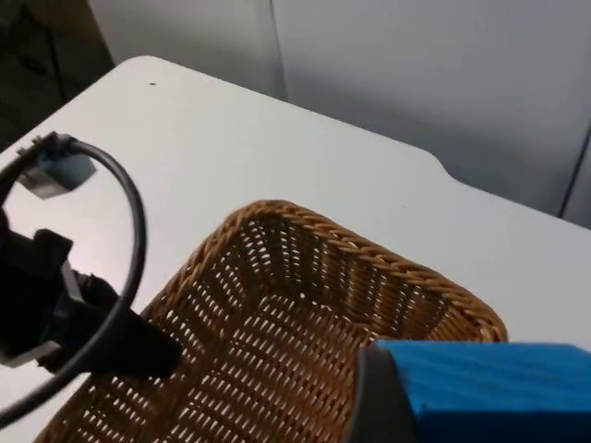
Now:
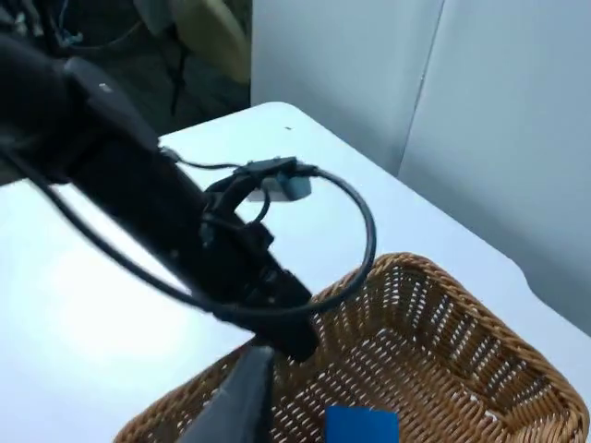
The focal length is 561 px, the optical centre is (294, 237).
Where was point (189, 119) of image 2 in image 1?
hidden
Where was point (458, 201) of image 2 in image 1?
[353, 102]
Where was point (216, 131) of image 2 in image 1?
[69, 113]
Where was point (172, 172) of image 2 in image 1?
moved
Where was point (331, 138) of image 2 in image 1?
[198, 79]
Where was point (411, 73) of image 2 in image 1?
out of view
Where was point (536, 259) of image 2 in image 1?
[447, 137]
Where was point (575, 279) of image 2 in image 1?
[492, 144]
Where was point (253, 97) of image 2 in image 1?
[118, 58]
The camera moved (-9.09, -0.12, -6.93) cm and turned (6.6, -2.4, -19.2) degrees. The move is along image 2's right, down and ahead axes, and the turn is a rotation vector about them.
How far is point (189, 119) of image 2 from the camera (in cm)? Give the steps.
In image 1: hidden, so can't triangulate
Estimated depth ≈ 206.9 cm
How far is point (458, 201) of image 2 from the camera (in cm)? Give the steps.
In image 1: (353, 102)
Lens distortion: small
Corrected for the turn = (353, 102) rotated by (-6.6, 2.4, 19.2) degrees = (405, 197)
Parallax in x = 405 - 458 = -53 px
Pixels from centre = 405 - 294 = 111 px
Depth = (focal length · move right - pixels from centre · move ahead) / parallax = (561 · (-9.09) - 111 · (-6.93)) / (-53) = (-5099.49 - (-769.23)) / (-53) = -4330.26 / (-53) = 81.7 cm
